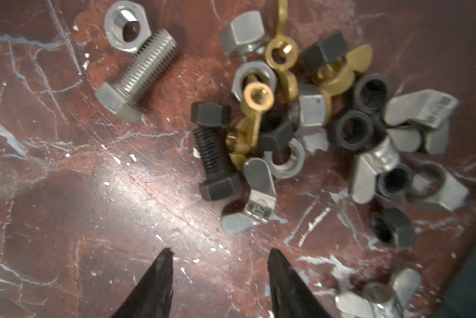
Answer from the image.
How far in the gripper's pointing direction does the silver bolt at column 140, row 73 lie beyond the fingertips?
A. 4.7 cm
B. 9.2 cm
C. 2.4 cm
A

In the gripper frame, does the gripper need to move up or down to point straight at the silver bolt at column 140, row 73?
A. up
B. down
A

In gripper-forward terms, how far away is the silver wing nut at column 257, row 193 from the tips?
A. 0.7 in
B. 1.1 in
B

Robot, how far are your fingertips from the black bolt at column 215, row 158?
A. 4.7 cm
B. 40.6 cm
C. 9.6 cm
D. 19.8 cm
A

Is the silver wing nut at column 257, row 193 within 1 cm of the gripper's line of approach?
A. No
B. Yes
A

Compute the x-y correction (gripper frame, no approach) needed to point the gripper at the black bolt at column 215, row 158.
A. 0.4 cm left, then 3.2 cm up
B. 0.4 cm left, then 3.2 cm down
A

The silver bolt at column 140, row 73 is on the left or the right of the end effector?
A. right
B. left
B

